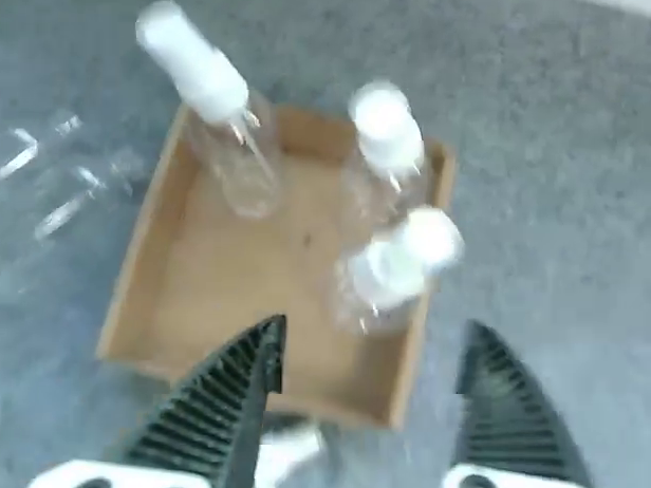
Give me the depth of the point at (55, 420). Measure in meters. Estimated at 0.269 m.
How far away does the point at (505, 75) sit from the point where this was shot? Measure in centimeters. Estimated at 31.7 cm.
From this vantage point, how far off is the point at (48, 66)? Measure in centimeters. I'd estimate 31.8 cm.
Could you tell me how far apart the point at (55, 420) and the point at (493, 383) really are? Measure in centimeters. I get 25.9 cm.
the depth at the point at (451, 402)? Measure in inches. Around 10.7 in.
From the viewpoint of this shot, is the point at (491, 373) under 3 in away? no
